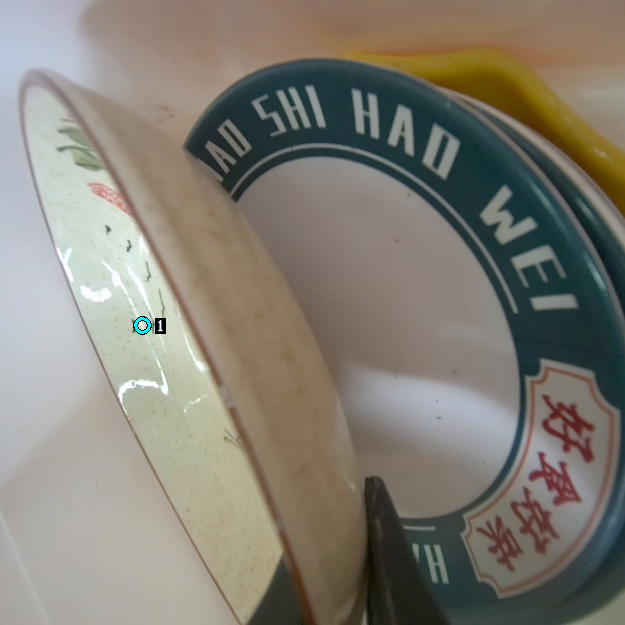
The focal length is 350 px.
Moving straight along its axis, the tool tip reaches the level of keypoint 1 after 77 mm.
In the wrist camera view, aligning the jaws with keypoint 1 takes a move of 90 mm to the left and 6 mm up.
